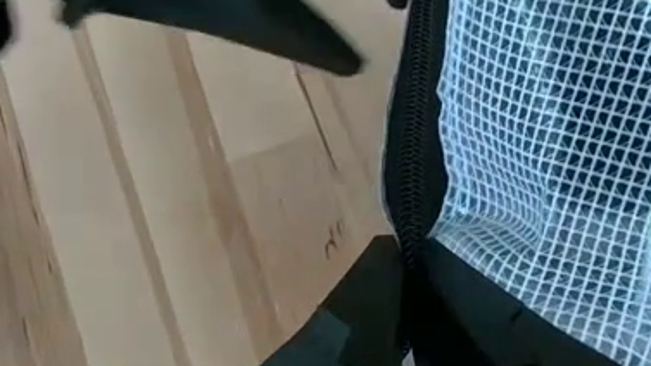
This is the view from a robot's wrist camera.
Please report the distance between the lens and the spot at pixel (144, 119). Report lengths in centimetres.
27.0 cm
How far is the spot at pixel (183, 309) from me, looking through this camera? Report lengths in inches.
10.3 in
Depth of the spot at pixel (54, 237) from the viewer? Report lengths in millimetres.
267 mm
